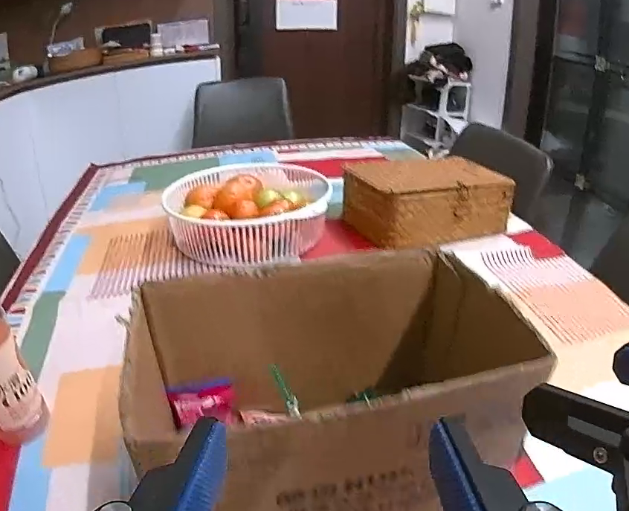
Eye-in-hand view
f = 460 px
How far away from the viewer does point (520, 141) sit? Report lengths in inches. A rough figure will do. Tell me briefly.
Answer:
Point (520, 141) appears at a camera distance of 35 inches.
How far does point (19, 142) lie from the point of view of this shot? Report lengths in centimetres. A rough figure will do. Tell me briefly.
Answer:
Relative to the camera, point (19, 142) sits at a depth of 158 centimetres.
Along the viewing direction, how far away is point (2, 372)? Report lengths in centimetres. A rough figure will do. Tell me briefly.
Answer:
From the lens, point (2, 372) is about 31 centimetres away.
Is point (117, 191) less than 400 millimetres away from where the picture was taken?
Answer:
No.
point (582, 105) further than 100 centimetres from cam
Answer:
Yes.
